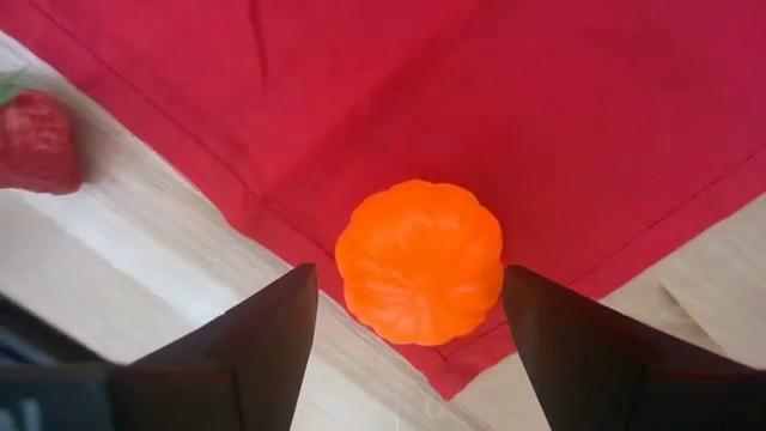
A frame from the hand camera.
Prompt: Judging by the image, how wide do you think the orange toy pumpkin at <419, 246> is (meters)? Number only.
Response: 0.048

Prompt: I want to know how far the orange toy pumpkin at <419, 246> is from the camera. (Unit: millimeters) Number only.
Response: 108

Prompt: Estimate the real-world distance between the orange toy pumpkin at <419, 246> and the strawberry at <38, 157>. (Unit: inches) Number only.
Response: 4.6

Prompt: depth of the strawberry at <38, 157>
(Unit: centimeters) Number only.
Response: 11.5

